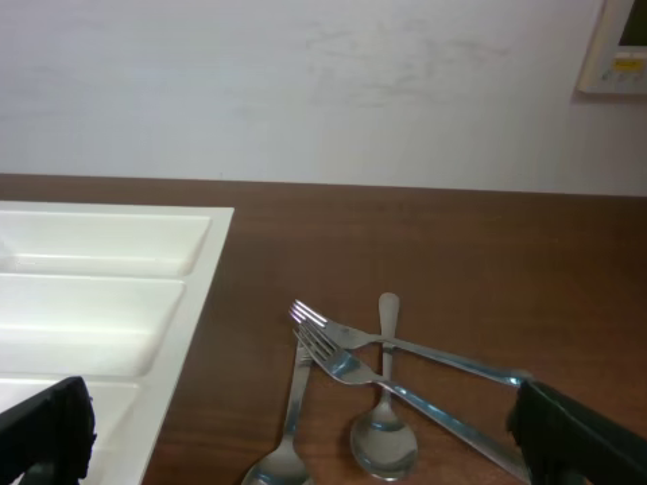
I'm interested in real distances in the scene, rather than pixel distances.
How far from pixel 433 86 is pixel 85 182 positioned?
47.5 cm

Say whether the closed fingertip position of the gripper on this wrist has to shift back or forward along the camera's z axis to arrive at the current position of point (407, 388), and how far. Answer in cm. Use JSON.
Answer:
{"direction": "forward", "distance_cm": 21.9}

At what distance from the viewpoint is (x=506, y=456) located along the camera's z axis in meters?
0.273

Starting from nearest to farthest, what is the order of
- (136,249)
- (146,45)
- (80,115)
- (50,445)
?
1. (50,445)
2. (136,249)
3. (146,45)
4. (80,115)

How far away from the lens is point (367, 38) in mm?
514

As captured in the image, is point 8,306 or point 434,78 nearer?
point 8,306

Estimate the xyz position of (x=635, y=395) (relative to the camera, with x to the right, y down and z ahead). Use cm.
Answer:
(22.2, 10.9, 32.1)

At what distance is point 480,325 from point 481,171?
287 mm

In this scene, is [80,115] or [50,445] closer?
[50,445]

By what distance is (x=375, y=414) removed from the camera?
0.292 m

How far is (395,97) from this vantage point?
548mm

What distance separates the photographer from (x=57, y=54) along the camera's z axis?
524 mm

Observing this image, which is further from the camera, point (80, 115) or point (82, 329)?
point (80, 115)

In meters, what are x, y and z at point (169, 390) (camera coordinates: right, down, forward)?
(-0.087, 0.083, 0.240)

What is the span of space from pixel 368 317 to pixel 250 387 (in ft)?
0.396

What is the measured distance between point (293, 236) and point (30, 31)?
1.348 ft

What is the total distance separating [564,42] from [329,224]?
34.3 centimetres

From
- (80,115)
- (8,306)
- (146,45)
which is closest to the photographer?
(8,306)

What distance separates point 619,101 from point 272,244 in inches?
18.02

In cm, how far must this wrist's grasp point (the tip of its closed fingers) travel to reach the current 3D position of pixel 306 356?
24.5

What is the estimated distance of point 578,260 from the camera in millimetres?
471

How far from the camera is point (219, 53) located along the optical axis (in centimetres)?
52.5

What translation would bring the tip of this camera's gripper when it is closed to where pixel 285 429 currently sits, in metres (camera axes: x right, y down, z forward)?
(-0.020, 0.085, 0.184)

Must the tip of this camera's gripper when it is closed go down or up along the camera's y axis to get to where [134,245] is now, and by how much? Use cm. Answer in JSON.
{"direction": "up", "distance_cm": 3.1}

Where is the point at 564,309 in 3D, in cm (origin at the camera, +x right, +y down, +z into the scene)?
(21.5, 6.0, 40.1)

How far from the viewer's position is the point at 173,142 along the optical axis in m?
0.580

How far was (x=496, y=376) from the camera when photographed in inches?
12.89
